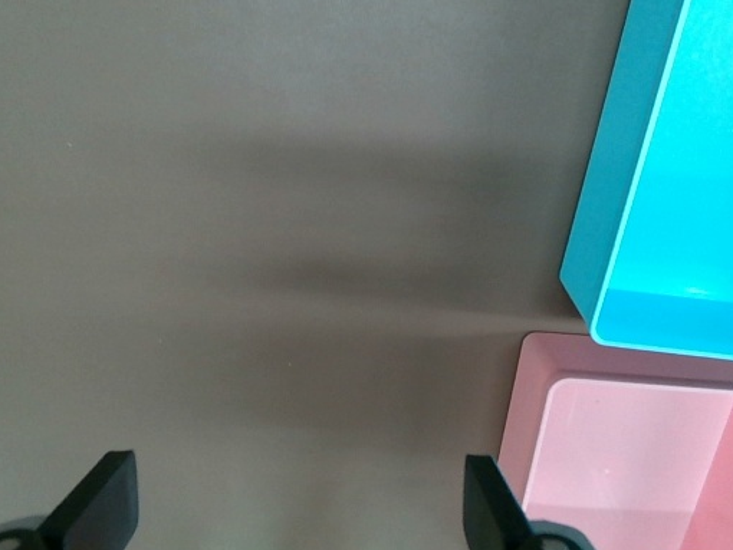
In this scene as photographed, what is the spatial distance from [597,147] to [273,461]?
17.01 inches

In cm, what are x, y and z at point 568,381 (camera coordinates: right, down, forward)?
(15.7, 8.3, 44.0)

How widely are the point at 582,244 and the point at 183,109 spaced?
0.349 m

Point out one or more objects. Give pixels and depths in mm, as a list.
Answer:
- pink bin (526, 453): 484 mm
- blue bin (627, 164): 398 mm

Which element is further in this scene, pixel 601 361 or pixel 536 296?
pixel 536 296

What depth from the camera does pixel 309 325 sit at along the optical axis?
526mm

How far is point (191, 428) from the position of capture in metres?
0.565

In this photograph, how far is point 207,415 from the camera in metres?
0.560

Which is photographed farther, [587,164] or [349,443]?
[349,443]

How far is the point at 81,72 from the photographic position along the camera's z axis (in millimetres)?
442

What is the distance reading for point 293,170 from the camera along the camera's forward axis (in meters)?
0.474

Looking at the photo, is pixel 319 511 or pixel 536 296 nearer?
pixel 536 296

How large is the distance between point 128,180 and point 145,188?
0.053 feet

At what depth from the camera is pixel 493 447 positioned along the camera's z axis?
57.9 centimetres

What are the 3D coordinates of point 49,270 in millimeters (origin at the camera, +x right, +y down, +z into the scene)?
(-294, -4, 502)

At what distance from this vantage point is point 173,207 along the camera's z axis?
48.3cm

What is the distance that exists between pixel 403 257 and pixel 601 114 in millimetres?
204

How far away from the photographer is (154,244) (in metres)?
0.495
